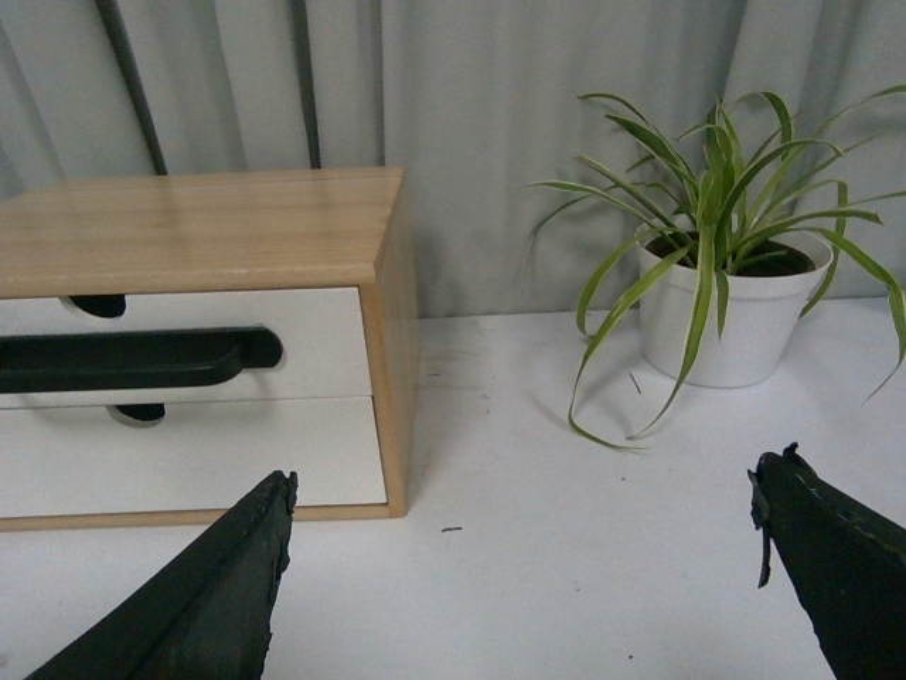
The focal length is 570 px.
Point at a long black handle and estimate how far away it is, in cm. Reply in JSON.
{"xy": [139, 360], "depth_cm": 33.6}
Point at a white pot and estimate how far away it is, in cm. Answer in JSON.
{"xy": [766, 305], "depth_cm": 51.4}
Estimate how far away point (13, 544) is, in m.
0.434
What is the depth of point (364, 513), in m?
0.436
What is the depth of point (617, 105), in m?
0.593
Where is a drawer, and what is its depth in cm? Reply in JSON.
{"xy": [71, 461], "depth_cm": 40.5}
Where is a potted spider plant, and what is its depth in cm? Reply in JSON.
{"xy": [697, 315], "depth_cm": 47.4}
